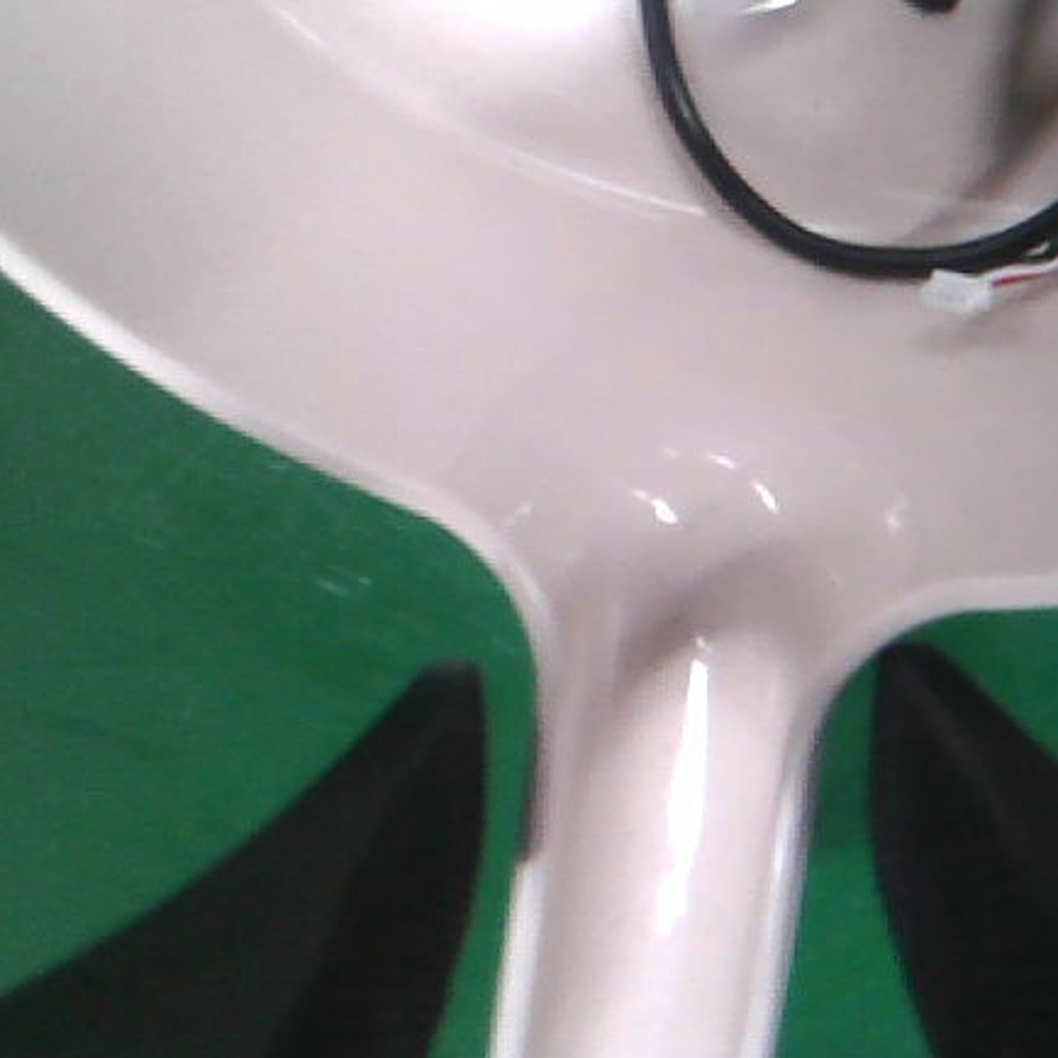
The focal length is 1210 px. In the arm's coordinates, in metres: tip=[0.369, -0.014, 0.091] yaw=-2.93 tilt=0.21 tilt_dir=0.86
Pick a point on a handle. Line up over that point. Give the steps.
Handle: at (664, 856)
Going straight down, the gripper lands at: (676, 736)
Error right in the picture ≈ 0.000 m
Error up in the picture ≈ -0.009 m
Picture right, in the arm's axes = (cos(yaw), sin(yaw)) = (cos(-2.93), sin(-2.93)) = (-0.978, -0.210)
Picture up, in the arm's axes = (-sin(yaw), cos(yaw)) = (0.210, -0.978)
Move = error right · picture right + error up · picture up = 0.000 · (-0.978, -0.210) + (-0.009) · (0.210, -0.978) = (-0.002, 0.009) m
Target = tip + move = (0.369, -0.014) + (-0.002, 0.009) = (0.367, -0.005) m
Length of the move = √((-0.002)² + 0.009²) = 0.009 m
Lined up already (within 0.02 m)? 0.009 < 0.02, so yes
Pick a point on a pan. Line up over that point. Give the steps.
Pan: at (420, 269)
Going straight down, the gripper lands at: (676, 736)
Error right in the picture ≈ -0.034 m
Error up in the picture ≈ 0.035 m
Picture right, in the arm's axes = (cos(yaw), sin(yaw)) = (cos(-2.93), sin(-2.93)) = (-0.978, -0.210)
Picture up, in the arm's axes = (-sin(yaw), cos(yaw)) = (0.210, -0.978)
Move = error right · picture right + error up · picture up = -0.034 · (-0.978, -0.210) + 0.035 · (0.210, -0.978) = (0.041, -0.027) m
Target = tip + move = (0.369, -0.014) + (0.041, -0.027) = (0.410, -0.041) m
Length of the move = √(0.041² + (-0.027)²) = 0.049 m
Lined up already (within 0.02 m)? 0.049 ≥ 0.02, so no
